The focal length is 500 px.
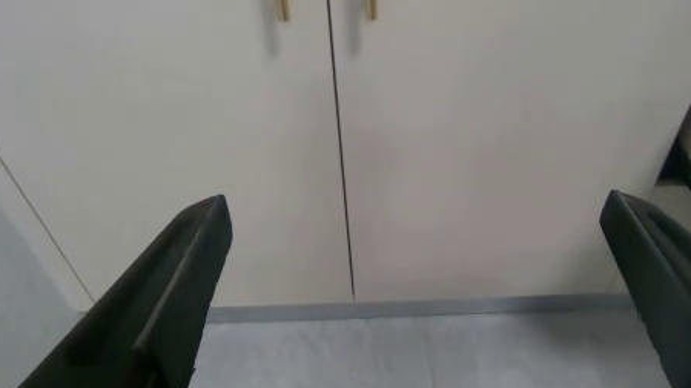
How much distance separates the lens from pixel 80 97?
56.7 centimetres

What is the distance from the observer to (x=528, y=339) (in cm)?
86.5

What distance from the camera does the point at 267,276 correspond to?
0.772 meters

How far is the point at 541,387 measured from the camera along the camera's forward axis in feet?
2.612

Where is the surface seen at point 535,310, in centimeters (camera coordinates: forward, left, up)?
(90.7, -36.0, -22.1)

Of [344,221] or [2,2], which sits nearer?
[2,2]

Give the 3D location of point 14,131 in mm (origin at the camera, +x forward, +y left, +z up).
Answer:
(594, 371, 69)

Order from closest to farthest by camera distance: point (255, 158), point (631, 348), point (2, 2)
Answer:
point (2, 2) < point (255, 158) < point (631, 348)

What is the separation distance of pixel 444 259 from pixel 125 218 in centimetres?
45.4

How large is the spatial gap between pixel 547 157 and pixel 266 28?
1.210 feet

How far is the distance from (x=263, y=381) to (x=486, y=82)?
0.614m

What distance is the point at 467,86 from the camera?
558mm

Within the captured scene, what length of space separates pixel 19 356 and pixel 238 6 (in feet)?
1.793

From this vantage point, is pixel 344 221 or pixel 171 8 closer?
pixel 171 8

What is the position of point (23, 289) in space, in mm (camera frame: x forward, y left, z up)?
(697, 435, -131)

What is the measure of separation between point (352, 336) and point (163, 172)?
46.2 cm

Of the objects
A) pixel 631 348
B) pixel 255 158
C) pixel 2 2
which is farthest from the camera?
pixel 631 348

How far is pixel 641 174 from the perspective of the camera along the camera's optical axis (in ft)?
2.097

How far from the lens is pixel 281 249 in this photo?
732 millimetres

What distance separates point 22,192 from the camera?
652mm

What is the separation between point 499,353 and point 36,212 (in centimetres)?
74.3

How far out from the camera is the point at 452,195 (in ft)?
2.179
